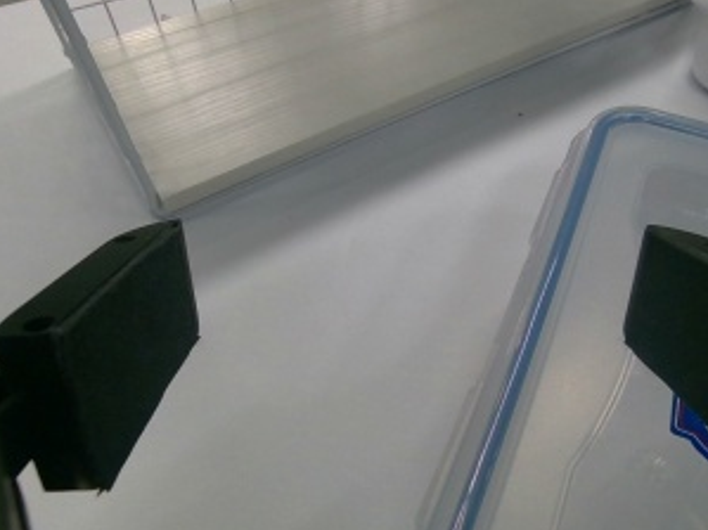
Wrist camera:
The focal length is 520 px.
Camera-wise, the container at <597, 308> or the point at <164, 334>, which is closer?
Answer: the point at <164, 334>
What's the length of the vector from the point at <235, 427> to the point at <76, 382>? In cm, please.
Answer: 12.3 centimetres
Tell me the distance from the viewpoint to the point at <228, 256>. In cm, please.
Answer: 23.0 centimetres
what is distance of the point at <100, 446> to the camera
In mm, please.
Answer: 73 millimetres
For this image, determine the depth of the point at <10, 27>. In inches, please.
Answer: 13.9 inches
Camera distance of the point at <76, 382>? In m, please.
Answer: 0.069 metres
